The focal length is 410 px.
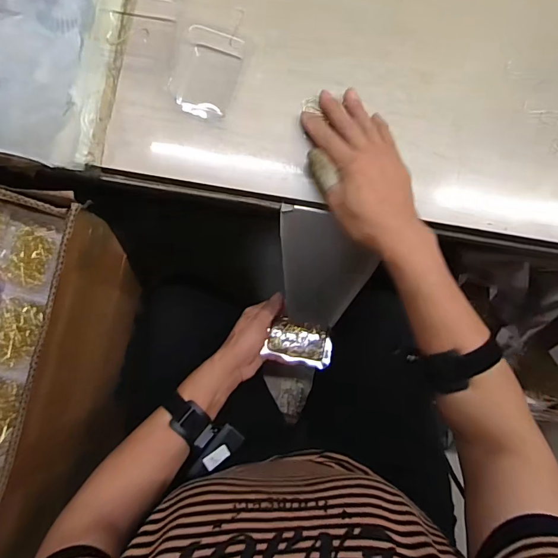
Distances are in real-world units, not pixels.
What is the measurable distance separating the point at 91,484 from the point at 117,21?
0.465 m

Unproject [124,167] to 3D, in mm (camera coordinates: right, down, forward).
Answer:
(-151, -109, 398)

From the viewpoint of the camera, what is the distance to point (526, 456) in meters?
0.329

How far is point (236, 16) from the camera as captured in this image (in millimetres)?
414

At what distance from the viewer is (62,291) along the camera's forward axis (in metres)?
0.412

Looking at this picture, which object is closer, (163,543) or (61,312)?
(163,543)

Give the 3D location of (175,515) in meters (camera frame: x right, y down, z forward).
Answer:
(-0.080, 0.182, 0.313)

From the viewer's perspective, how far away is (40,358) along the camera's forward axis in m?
0.400

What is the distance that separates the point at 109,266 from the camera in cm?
51.1

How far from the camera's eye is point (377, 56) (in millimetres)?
418

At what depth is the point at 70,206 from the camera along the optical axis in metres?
0.410

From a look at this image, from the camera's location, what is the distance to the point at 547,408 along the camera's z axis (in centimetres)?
84.4

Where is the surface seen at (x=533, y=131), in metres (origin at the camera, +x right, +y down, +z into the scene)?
(0.262, -0.152, 0.418)

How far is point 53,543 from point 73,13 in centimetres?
50.1

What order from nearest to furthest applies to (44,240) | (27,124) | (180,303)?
(27,124)
(44,240)
(180,303)

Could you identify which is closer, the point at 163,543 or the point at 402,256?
the point at 163,543

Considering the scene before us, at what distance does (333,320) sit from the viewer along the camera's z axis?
487mm

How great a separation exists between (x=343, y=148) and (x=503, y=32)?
22.9cm

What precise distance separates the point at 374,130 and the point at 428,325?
19.0cm

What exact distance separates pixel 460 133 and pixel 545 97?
9.7cm

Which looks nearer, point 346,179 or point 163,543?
point 163,543

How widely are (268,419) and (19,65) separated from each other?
21.57 inches

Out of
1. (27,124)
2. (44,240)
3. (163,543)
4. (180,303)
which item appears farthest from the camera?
(180,303)
